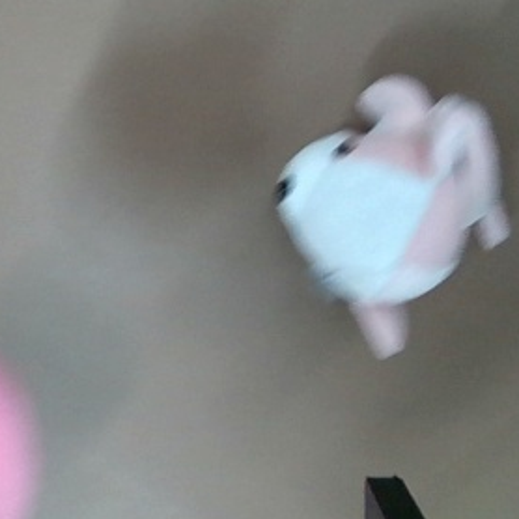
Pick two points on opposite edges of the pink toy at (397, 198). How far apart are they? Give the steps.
Physical span ≈ 10.6 cm
Endpoints: (337, 132), (457, 263)
Span in the image = √((457 − 337)² + (263 − 132)²) = 178 px
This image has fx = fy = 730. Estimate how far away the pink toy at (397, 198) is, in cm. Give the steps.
Depth = focal length × physical span / span in the image = 730 × 10.6 / 178 = 43.5 cm
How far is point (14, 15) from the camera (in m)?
0.58
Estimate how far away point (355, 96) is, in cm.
54.2
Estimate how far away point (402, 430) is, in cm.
68.1
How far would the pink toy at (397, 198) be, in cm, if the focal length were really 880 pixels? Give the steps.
Depth = focal length × physical span / span in the image = 880 × 10.6 / 178 = 52.4 cm
